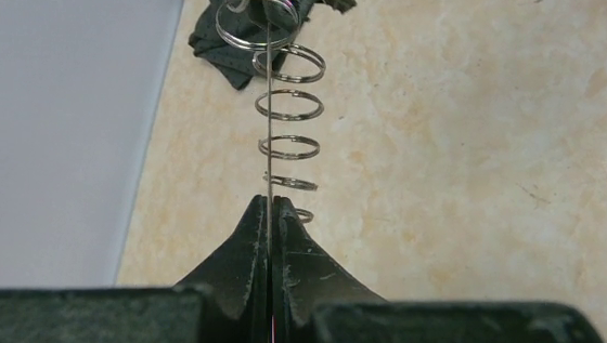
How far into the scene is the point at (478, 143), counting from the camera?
It's 45.8 cm away.
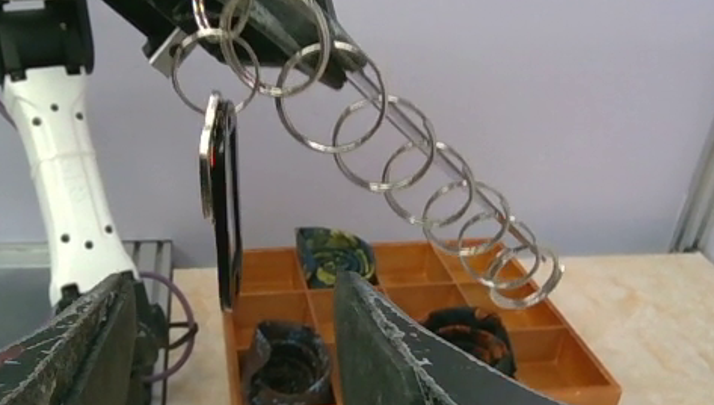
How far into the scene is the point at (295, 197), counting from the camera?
It's 85.1 cm away.
